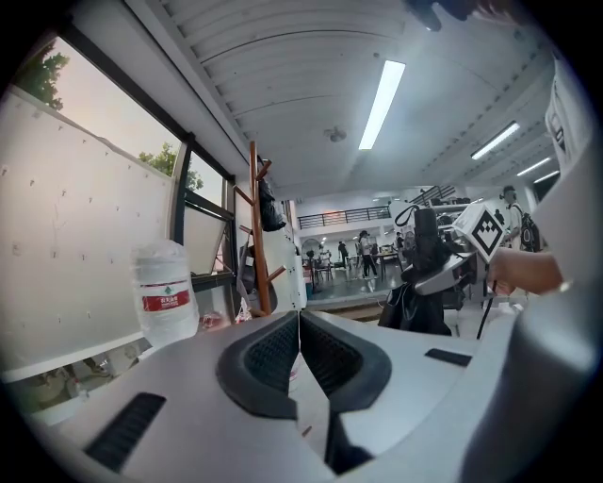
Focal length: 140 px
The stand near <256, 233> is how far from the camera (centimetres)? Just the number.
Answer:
48.6
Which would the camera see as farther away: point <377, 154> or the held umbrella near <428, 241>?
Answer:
point <377, 154>
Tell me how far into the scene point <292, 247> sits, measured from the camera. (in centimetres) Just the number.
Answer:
226.4
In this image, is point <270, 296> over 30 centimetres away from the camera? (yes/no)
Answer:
Yes.
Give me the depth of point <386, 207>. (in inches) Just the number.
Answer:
164.1
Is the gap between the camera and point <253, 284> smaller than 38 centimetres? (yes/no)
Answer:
No.
